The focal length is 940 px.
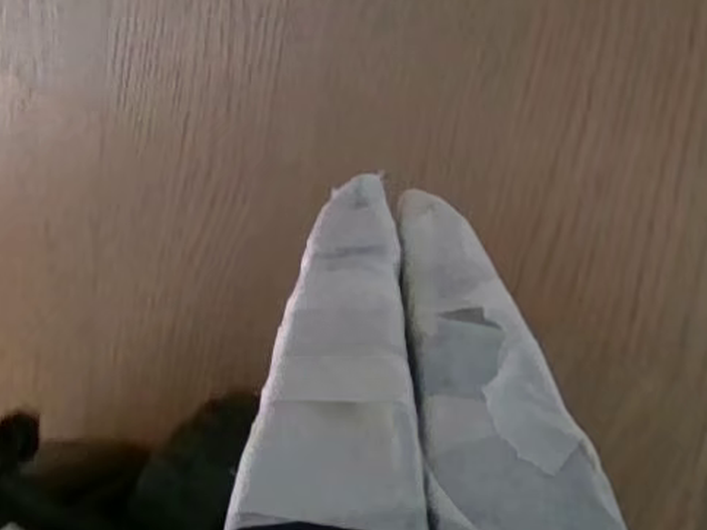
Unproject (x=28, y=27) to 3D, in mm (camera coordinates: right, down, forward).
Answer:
(-212, -155, 602)

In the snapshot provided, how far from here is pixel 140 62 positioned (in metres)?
0.56

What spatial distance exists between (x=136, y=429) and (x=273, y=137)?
10.77 inches

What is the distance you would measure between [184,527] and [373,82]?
239 mm

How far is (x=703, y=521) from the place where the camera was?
45.4 centimetres

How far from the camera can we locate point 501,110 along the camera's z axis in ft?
1.45

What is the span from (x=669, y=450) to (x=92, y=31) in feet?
1.33

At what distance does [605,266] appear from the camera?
1.442 ft

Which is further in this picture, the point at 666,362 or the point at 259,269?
the point at 259,269

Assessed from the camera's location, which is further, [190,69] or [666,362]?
[190,69]

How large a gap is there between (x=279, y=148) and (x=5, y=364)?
36.4 centimetres

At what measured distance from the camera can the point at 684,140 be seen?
0.40 m

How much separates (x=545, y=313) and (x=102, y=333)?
13.32 inches

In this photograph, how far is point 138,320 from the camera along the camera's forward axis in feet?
2.09

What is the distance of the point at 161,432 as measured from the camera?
2.184ft

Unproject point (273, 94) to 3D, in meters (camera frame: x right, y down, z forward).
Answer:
(-0.044, -0.093, 0.511)

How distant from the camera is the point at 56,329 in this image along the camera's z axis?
695mm

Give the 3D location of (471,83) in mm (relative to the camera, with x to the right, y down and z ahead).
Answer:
(54, -85, 445)

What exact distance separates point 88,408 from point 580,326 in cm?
40.4

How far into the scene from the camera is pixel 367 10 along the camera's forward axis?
463 millimetres
